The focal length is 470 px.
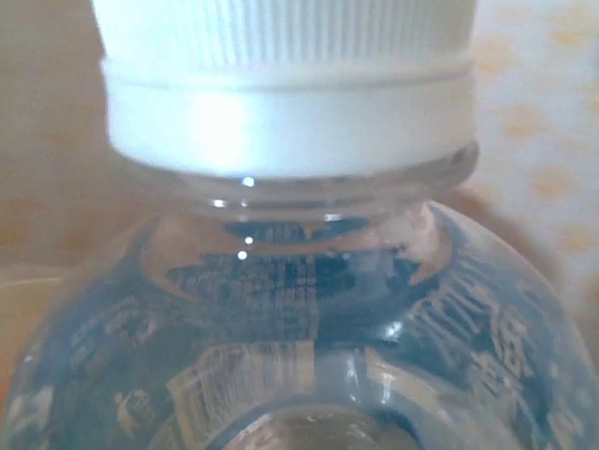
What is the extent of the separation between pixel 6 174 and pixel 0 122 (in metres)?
0.043

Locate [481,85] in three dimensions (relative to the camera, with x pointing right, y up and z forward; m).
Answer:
(0.228, 0.175, 0.579)

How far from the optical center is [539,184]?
0.616m

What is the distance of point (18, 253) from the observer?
404 millimetres

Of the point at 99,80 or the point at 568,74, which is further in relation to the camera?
the point at 568,74

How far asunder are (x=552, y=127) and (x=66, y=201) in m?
0.553

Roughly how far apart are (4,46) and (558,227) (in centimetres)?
65.4

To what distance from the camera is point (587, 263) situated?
64.8cm

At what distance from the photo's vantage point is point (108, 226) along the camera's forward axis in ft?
1.669

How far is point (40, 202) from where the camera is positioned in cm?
40.2

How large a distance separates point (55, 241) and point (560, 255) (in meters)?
0.636

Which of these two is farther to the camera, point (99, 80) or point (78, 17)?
point (99, 80)

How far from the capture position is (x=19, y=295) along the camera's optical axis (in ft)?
1.064

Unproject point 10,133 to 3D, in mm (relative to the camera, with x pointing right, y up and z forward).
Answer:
(-212, 67, 345)

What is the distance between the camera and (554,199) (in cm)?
61.8

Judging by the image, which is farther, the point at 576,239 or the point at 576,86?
the point at 576,239

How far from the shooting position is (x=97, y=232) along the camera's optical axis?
1.623 feet

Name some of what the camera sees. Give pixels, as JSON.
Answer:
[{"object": "gripped bottle", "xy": [304, 406]}]
